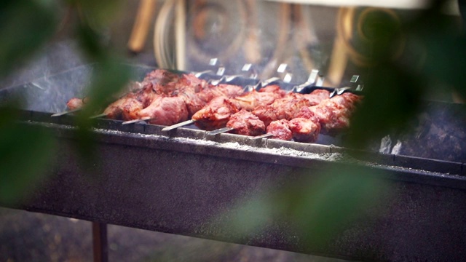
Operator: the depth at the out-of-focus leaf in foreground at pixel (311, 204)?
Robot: Roughly 39.9 cm.
